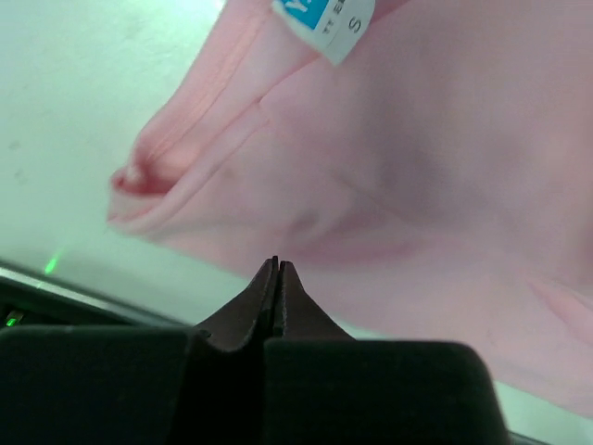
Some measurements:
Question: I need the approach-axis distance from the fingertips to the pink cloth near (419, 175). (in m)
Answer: 0.028 metres

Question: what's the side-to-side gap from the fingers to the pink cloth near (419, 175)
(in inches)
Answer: right: 2.2 inches

